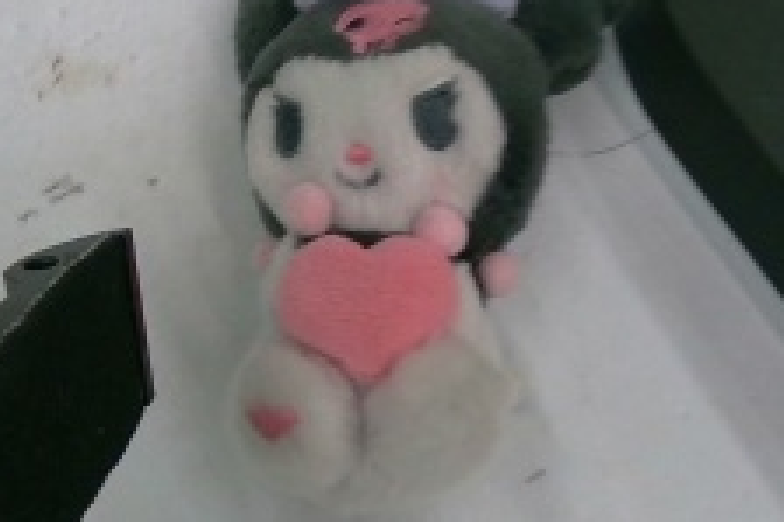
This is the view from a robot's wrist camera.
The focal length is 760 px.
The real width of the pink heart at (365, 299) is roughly 0.029 metres.
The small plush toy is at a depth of 0.137 metres.
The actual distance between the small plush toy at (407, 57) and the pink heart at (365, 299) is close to 0.045 metres.
